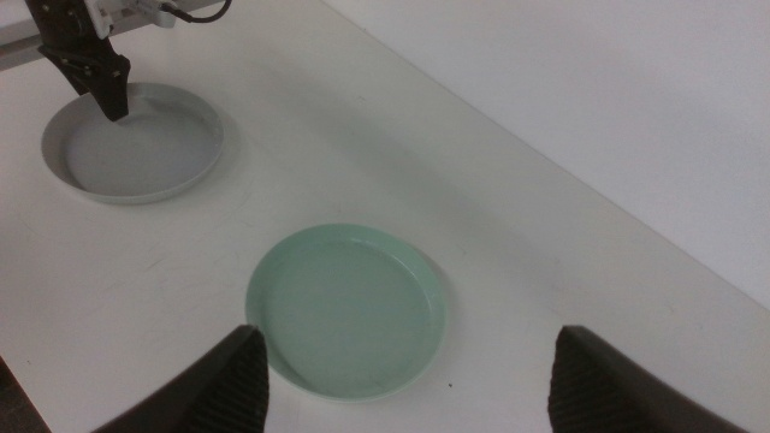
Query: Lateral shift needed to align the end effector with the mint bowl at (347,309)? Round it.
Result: 0.04 m left
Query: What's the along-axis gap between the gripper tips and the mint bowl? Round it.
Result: About 0.36 m
